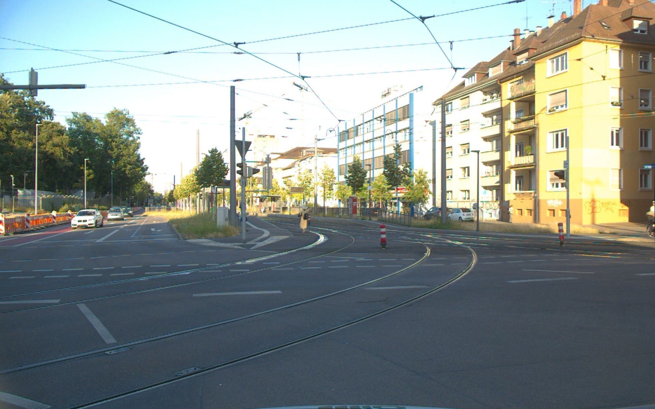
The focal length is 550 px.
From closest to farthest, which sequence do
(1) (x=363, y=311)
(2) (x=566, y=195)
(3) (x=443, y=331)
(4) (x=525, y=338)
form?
(4) (x=525, y=338), (3) (x=443, y=331), (1) (x=363, y=311), (2) (x=566, y=195)

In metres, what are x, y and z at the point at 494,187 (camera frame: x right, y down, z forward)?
(18.96, -1.47, 64.46)

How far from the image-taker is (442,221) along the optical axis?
37.3 m

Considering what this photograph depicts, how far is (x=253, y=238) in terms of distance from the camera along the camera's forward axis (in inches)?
980

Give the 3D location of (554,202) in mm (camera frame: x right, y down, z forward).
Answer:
(19844, 126, 49297)

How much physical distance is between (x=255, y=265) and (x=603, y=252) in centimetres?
1087

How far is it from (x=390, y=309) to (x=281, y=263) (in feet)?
22.2

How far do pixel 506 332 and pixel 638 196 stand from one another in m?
47.9

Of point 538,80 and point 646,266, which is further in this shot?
point 538,80

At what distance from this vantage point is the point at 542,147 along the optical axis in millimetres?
50905

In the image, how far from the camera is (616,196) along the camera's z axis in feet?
154

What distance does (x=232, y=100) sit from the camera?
33.3 metres

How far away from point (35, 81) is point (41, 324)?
1431 cm

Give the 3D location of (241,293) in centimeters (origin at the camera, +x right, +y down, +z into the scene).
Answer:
(-160, 154, 959)

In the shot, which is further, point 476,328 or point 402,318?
point 402,318

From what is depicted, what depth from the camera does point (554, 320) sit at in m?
7.15

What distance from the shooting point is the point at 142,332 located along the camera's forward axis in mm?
6794

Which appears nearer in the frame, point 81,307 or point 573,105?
point 81,307

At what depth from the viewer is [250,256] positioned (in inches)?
648

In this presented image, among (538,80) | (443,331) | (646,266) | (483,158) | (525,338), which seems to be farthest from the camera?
(483,158)

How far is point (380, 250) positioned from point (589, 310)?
1049cm

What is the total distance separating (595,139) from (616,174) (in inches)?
144

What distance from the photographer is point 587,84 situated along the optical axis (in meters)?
46.3
